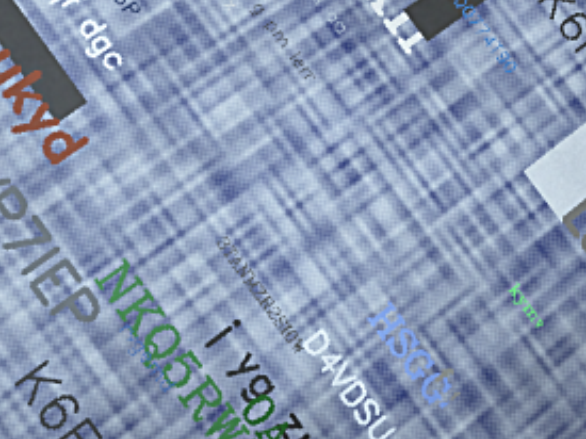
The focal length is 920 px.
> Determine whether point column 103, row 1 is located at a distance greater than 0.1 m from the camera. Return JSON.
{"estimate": true}
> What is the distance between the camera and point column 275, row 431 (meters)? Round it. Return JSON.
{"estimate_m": 0.29}
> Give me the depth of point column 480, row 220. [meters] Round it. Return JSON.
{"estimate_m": 0.31}
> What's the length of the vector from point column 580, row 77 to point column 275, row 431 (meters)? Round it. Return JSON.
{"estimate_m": 0.16}
